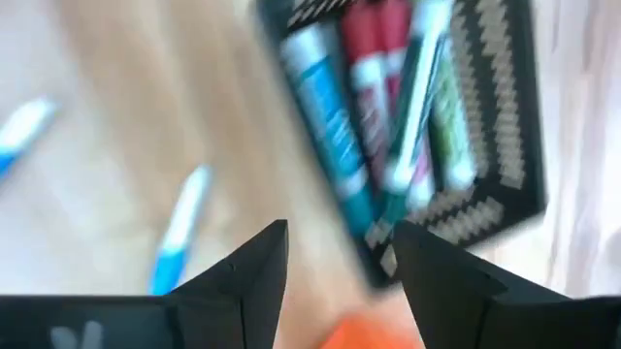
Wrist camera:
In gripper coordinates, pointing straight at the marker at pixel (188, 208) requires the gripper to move down.
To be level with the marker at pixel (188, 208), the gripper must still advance 62 millimeters.
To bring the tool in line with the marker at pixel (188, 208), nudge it left.
